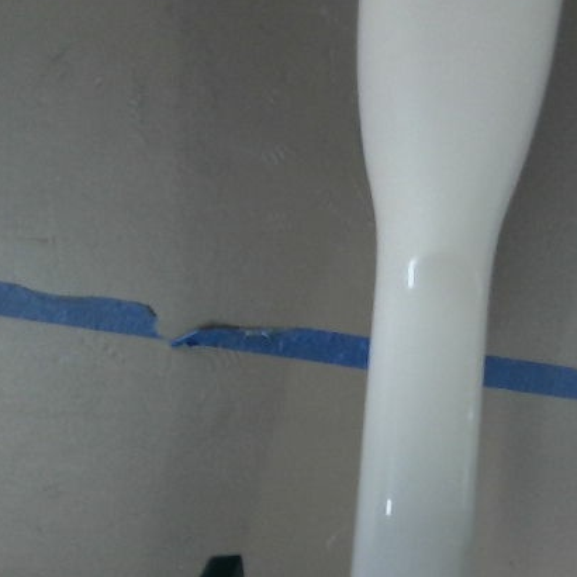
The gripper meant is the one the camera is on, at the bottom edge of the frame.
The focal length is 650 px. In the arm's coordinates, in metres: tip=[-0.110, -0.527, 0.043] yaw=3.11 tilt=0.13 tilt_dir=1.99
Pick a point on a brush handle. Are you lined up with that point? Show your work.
Brush handle: at (453, 66)
Spot straight below the gripper: (425, 570)
Gap right in the image ~ 0.004 m
Gap up in the image ~ 0.113 m
Image right, in the arm's axes = (cos(yaw), sin(yaw)) = (cos(3.11), sin(3.11)) = (-1.000, 0.032)
Image up, in the arm's axes = (-sin(yaw), cos(yaw)) = (-0.032, -1.000)
Move = gap right * image right + gap up * image up = 0.004 * (-1.000, 0.032) + 0.113 * (-0.032, -1.000) = (-0.008, -0.113) m
Target = tip + move = (-0.110, -0.527) + (-0.008, -0.113) = (-0.118, -0.640) m
Length of the move = sqrt((-0.008)**2 + (-0.113)**2) = 0.113 m
Lined up (within 0.02 m)? 0.113 >= 0.02, so no
